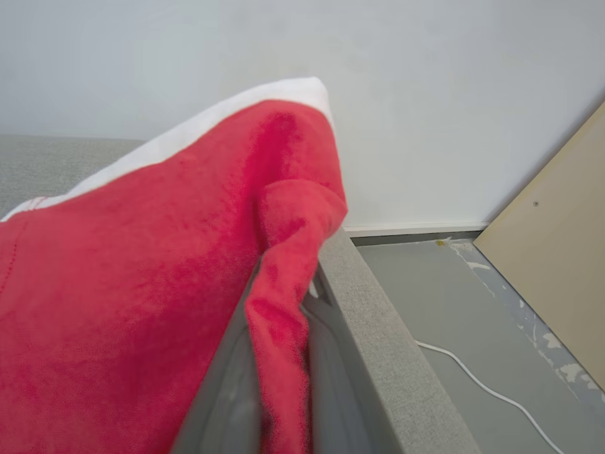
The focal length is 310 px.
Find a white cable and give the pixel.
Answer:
(481, 384)

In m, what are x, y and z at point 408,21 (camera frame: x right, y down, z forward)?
(0.145, -0.280, 0.438)

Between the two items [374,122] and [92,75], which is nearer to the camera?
[92,75]

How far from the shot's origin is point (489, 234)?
2.727 feet

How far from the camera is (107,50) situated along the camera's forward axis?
1.174ft

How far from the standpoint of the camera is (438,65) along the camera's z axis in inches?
19.24

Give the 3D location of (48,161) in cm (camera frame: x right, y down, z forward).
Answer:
(-20.0, -5.2, 24.0)

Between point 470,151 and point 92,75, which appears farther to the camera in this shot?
point 470,151

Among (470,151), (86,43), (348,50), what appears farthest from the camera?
(470,151)

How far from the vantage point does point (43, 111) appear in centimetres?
37.0

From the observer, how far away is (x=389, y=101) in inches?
19.95

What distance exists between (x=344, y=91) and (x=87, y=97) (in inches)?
13.46

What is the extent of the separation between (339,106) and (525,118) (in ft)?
1.30

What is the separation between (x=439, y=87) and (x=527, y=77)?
0.17 m

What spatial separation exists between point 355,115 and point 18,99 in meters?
0.44

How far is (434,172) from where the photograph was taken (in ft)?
2.08

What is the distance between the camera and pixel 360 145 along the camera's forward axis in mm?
548

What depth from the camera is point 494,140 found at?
624 millimetres
